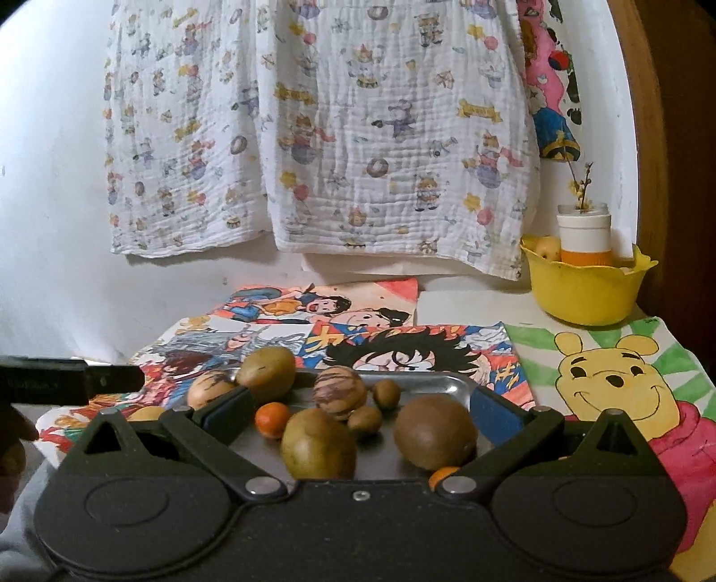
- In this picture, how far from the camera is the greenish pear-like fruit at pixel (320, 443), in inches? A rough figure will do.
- 8 in
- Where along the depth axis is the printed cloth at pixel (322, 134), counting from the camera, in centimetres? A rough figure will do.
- 50 cm
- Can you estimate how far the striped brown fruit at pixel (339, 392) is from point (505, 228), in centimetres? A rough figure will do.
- 37 cm
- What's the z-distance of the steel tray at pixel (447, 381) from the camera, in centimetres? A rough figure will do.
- 32 cm
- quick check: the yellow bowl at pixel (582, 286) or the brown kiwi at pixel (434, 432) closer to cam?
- the brown kiwi
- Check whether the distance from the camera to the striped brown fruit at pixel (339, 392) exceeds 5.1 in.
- yes
